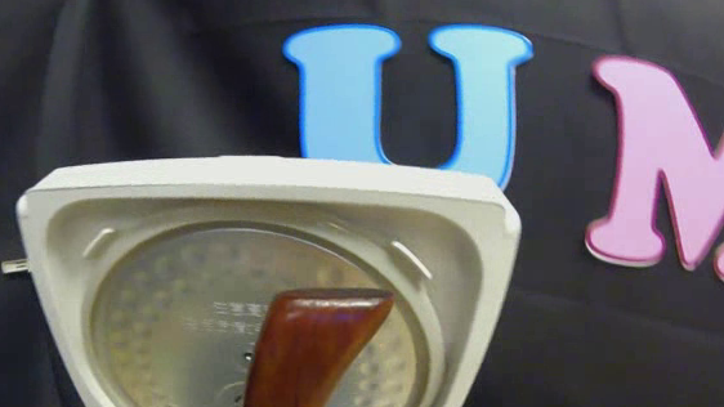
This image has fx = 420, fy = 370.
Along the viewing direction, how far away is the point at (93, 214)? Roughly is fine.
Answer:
It's roughly 7 inches from the lens.
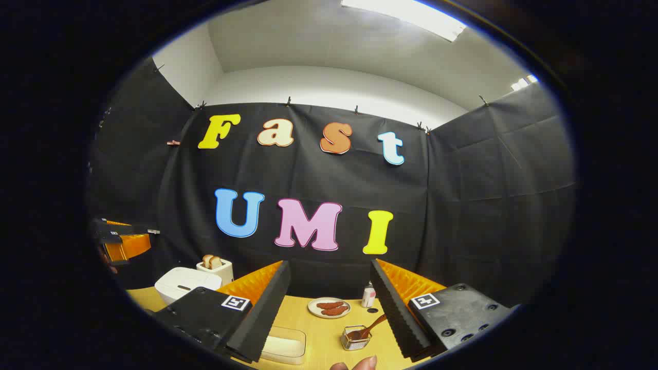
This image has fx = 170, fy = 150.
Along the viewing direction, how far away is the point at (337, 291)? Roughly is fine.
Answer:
It's roughly 32 inches from the lens.
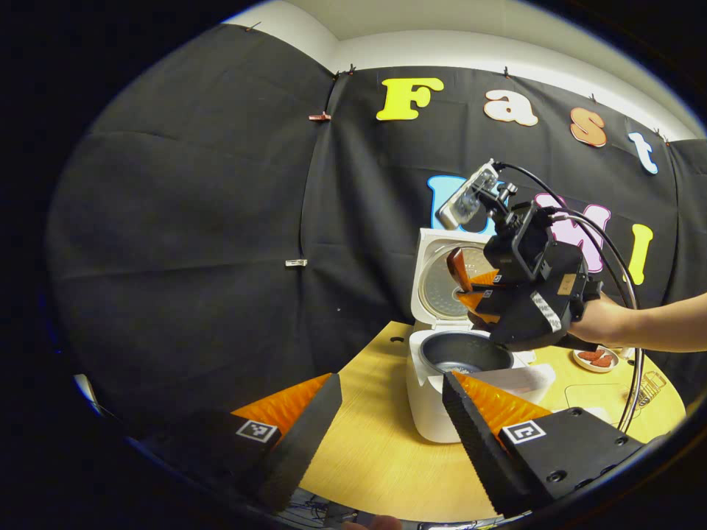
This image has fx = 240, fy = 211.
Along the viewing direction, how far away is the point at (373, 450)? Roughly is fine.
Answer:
It's roughly 12 inches from the lens.
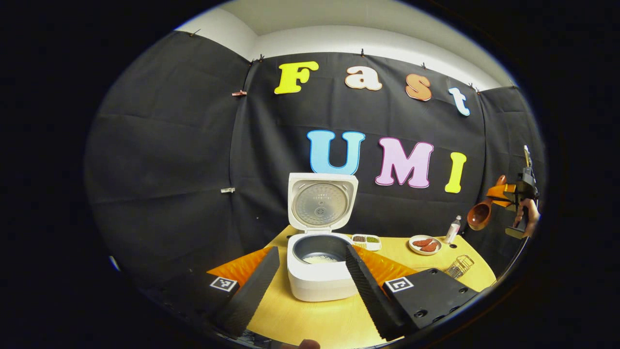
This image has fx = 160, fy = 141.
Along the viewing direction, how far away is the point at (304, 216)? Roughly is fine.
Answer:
It's roughly 22 inches from the lens.
